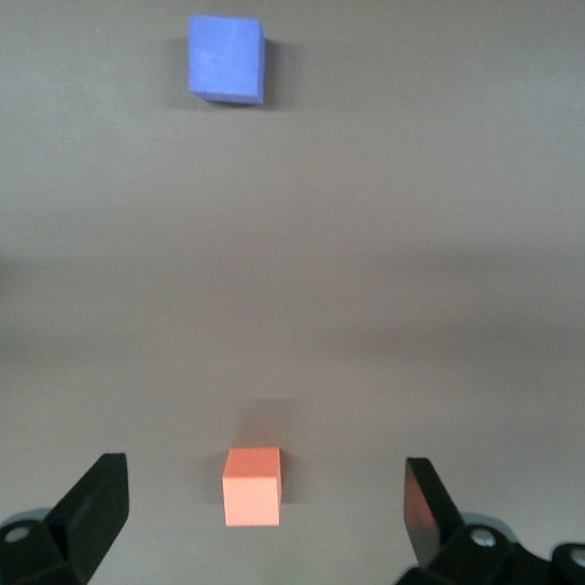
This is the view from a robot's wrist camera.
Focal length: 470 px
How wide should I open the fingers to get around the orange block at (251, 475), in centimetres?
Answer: 6.3
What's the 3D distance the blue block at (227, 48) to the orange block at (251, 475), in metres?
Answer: 0.430
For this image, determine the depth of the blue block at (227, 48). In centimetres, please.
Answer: 39.9
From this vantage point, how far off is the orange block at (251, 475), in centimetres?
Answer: 52.3
